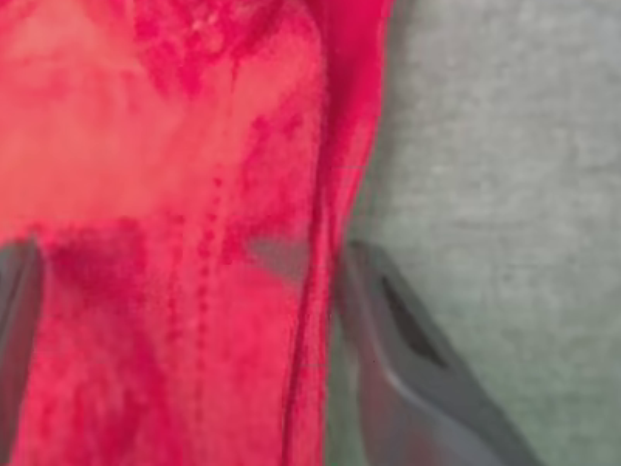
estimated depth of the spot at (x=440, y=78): 125 millimeters
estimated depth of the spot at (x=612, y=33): 122 millimeters
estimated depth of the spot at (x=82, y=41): 127 millimeters
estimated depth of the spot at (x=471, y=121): 124 millimeters
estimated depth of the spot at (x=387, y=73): 126 millimeters
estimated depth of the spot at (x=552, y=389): 120 millimeters
